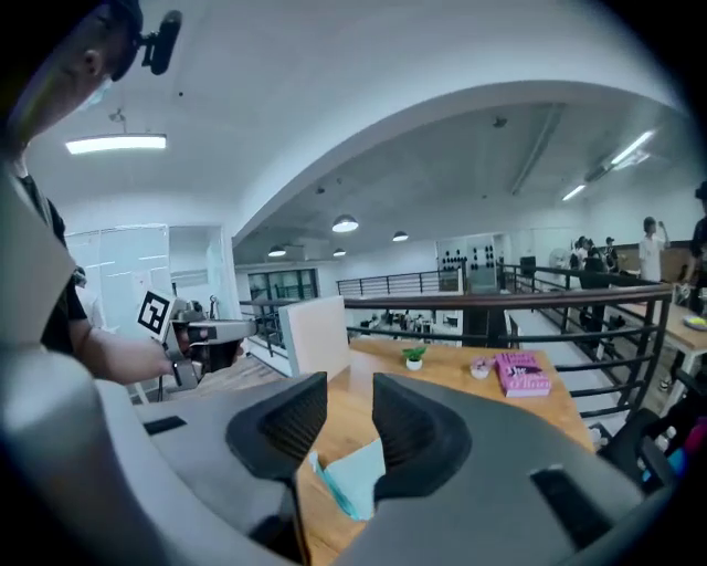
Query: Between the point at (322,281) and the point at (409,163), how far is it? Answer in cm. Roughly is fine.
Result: roughly 537 cm
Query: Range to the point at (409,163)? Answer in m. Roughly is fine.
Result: roughly 2.93 m
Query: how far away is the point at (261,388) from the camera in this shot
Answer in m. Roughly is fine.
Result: roughly 0.07 m
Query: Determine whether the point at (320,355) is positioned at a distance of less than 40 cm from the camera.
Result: no
